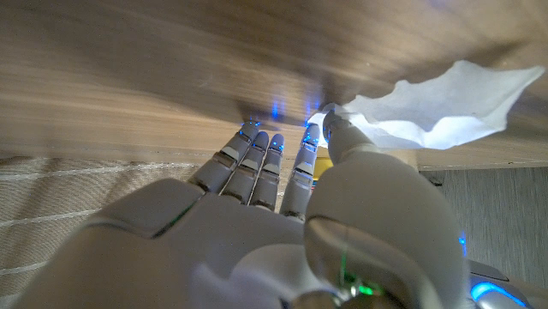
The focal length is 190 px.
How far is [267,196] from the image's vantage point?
0.109 meters

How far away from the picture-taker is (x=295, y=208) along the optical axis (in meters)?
0.099

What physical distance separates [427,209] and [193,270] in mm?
67

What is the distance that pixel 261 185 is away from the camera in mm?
113

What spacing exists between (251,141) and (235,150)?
0.014 metres

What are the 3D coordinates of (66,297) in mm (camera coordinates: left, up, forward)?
(47, -28, 43)

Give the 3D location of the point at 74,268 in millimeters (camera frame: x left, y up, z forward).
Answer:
(49, -24, 47)

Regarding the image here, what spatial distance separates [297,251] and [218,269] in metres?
0.024

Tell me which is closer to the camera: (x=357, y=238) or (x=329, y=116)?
(x=357, y=238)

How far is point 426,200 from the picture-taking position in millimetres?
55

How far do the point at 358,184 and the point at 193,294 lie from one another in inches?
2.11

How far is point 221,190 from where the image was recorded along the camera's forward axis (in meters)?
0.098

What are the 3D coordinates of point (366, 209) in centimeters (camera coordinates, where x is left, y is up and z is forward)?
(-2.5, -1.2, 5.3)

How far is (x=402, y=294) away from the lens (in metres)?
0.047

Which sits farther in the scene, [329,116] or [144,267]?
[329,116]

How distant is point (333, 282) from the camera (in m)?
0.053

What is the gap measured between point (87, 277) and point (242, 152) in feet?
0.266

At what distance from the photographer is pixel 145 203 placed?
2.43 inches

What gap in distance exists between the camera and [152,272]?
50mm
